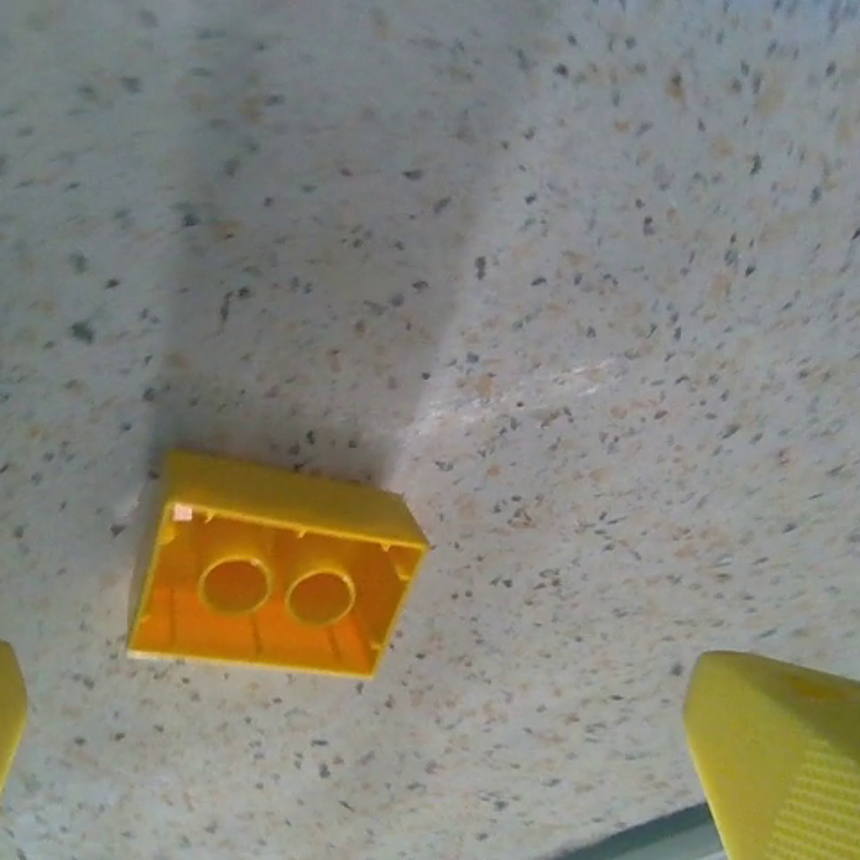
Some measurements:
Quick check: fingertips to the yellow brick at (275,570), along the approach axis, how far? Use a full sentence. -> The forward offset of the yellow brick at (275,570) from the gripper's fingertips along the gripper's pointing direction is 3.4cm.
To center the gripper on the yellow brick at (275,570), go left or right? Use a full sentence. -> To reach the yellow brick at (275,570), the hand has to go left.
